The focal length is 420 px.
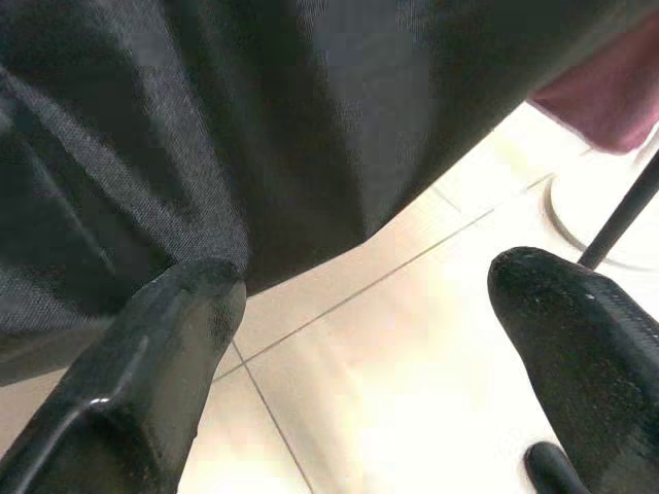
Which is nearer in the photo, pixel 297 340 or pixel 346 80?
pixel 346 80

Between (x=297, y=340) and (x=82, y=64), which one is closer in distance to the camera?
(x=82, y=64)

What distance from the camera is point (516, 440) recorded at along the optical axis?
0.647 metres

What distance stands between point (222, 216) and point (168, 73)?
1.41 inches

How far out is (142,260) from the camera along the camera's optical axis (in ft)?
0.346

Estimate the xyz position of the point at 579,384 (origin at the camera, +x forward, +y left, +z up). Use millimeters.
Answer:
(68, -40, -22)

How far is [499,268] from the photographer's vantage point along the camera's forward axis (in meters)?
0.097

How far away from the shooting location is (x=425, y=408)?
26.85 inches

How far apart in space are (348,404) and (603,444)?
0.670 m

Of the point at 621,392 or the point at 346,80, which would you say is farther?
the point at 346,80

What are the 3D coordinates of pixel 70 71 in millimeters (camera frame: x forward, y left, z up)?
(83, 52, 35)

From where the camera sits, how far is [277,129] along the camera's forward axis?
3.92 inches

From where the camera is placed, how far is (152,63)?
0.085 m

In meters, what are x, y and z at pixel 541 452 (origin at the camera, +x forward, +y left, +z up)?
(0.627, -0.311, -0.308)

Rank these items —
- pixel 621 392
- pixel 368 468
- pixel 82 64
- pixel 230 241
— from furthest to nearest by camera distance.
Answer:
1. pixel 368 468
2. pixel 230 241
3. pixel 82 64
4. pixel 621 392

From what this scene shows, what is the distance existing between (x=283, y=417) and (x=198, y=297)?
0.672 metres

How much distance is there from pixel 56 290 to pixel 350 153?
77mm

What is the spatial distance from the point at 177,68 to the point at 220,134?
0.016 m

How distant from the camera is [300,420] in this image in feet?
2.241

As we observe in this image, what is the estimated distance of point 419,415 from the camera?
0.676 m

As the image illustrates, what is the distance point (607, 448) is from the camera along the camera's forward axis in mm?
63

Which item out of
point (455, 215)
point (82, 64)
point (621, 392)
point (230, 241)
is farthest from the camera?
point (455, 215)

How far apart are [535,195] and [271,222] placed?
0.925 m
